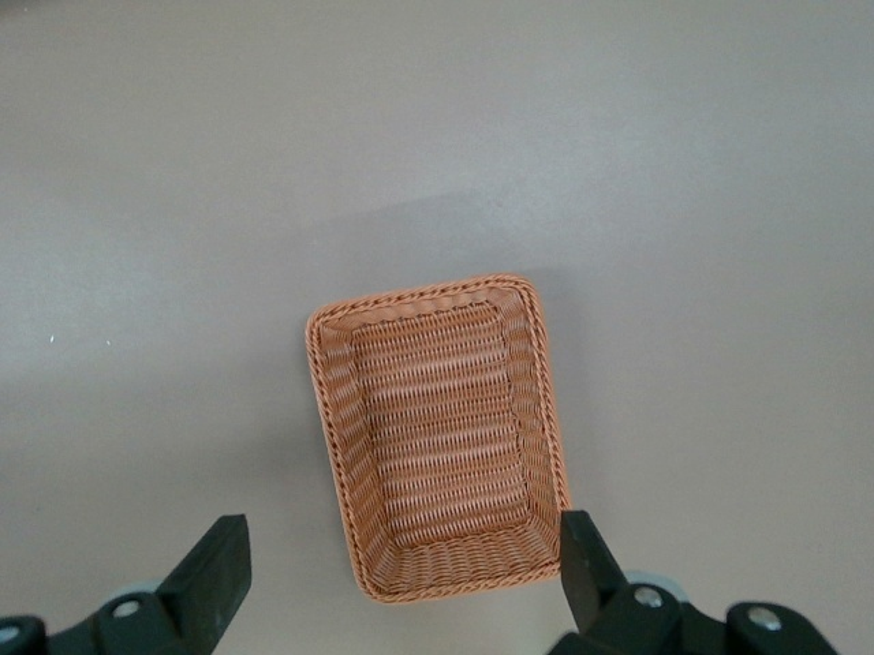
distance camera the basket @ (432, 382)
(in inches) Roughly 23.8 in.
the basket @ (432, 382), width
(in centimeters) About 24.2 cm across.
